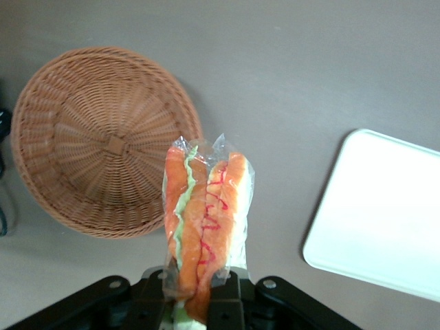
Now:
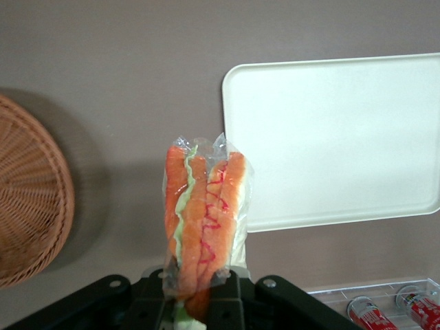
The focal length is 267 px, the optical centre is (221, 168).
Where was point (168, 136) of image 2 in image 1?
[284, 161]
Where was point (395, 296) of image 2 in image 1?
out of view
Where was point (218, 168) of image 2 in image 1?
moved
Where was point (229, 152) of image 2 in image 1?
moved
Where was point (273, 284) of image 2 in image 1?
on the gripper
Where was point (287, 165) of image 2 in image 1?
[367, 222]
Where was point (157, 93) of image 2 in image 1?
[292, 123]
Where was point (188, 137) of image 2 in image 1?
[299, 169]
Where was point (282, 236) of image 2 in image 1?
[336, 279]
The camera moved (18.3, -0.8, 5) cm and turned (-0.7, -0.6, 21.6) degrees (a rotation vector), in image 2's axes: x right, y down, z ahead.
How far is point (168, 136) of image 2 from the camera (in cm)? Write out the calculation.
Same point in image 1: (284, 161)
Lens distortion: small
Without the rotation = (284, 161) rotated by (0.7, 0.6, -21.6) degrees = (279, 134)
Shift in x = 279 − 168 = 111 px
Pixels from centre = 279 − 221 = 58 px
Depth = (focal length × move right − pixels from centre × move ahead) / shift = (267 × 18.3 − 58 × 5) / 111 = (4886.1 − 290) / 111 = 4596.1 / 111 = 41.4 cm
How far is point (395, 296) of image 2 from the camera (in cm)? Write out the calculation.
Same point in image 1: out of view, so can't triangulate
Depth by eye ≈ 50.0 cm
